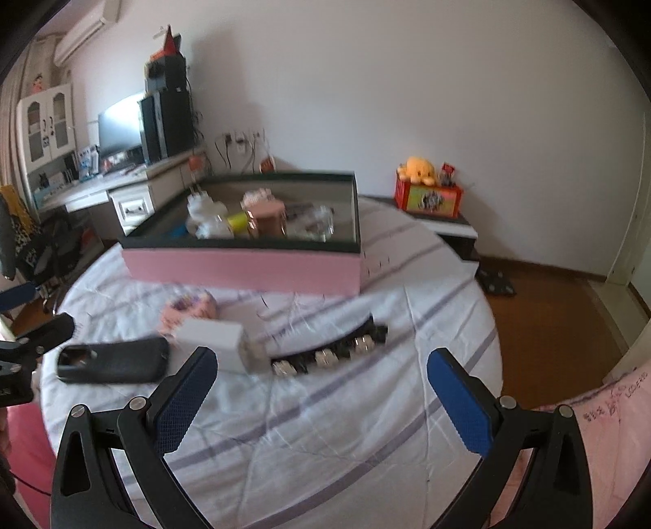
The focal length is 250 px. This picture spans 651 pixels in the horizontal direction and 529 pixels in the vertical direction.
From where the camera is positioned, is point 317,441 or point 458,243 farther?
point 458,243

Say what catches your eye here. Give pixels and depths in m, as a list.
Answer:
- pink block model [191,309]: 0.191 m
- white charger cube [216,342]: 0.153 m
- orange plush toy [423,171]: 1.028 m
- striped white sheet [346,427]: 0.136 m

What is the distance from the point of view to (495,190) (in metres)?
1.183

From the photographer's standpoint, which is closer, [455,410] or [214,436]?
[455,410]

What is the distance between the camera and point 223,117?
3.628 feet

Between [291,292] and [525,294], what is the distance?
174.3 cm

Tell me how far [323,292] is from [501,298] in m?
1.506

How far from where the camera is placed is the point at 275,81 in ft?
3.211

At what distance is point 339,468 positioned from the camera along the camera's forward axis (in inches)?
4.51

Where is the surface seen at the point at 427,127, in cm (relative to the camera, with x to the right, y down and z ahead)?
(56.0, -78.9, 105.1)

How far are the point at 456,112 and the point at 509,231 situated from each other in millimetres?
870

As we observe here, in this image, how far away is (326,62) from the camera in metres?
0.902

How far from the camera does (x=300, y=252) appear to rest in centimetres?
21.2

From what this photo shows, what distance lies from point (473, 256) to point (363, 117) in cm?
89.3

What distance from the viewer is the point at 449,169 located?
1.140 metres

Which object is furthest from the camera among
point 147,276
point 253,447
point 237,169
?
point 237,169

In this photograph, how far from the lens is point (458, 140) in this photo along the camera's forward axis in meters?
1.056

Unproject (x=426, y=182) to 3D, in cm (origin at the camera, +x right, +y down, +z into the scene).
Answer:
(49.8, -45.5, 104.2)
